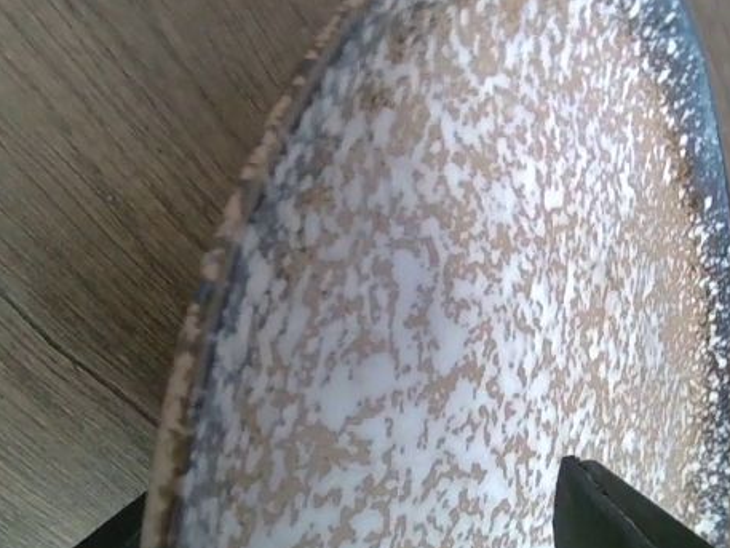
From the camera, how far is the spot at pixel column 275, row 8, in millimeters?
~163 millimeters.

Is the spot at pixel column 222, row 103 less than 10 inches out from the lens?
Yes.

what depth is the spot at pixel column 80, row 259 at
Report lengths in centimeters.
~14 centimeters.

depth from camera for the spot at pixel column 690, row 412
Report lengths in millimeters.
~230 millimeters.

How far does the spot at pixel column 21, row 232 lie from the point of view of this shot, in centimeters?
~14 centimeters.

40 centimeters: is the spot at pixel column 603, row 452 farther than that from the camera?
No.

